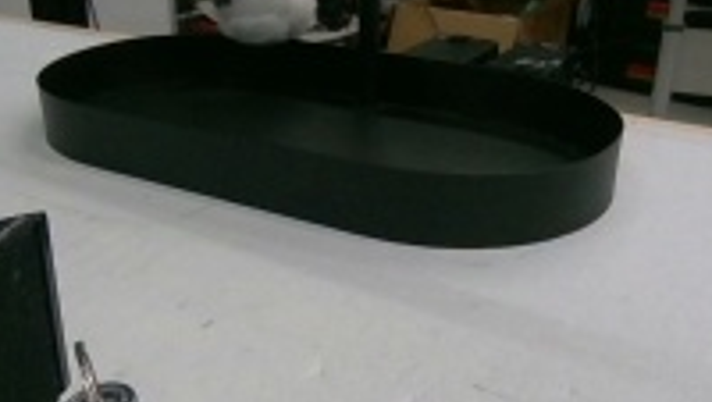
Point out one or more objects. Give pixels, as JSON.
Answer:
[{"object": "black oval tray", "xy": [560, 158]}]

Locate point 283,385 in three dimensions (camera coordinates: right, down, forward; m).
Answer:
(-0.020, 0.051, 0.213)

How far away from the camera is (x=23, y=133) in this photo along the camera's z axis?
0.40m

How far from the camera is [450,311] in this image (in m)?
0.25

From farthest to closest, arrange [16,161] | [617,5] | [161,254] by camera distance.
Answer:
[617,5], [16,161], [161,254]

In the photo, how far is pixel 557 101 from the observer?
390 mm

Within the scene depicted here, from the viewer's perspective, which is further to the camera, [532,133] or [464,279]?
[532,133]

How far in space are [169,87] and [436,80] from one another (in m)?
0.16

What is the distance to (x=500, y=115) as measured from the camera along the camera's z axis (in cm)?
41.0

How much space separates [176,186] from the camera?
13.23 inches

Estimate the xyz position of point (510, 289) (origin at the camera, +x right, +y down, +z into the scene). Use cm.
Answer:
(5.2, 3.0, 26.2)

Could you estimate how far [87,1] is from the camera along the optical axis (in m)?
1.46

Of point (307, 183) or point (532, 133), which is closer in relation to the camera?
point (307, 183)

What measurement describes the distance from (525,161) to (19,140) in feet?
0.83

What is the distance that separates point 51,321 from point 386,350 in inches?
6.01

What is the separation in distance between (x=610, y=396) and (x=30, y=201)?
0.24 meters

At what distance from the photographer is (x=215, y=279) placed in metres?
0.27

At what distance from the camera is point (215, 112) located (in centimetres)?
43.4
